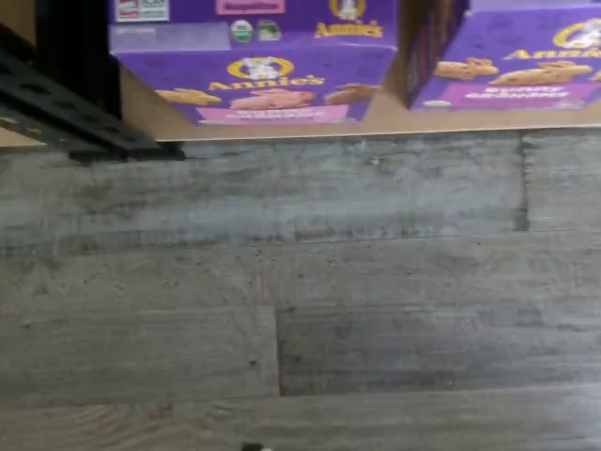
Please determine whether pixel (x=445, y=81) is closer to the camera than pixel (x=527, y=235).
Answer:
yes
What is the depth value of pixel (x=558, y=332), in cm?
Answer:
roughly 52.6 cm
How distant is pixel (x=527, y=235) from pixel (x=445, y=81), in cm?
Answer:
roughly 21.5 cm
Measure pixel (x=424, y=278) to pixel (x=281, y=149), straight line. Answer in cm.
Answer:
roughly 18.3 cm
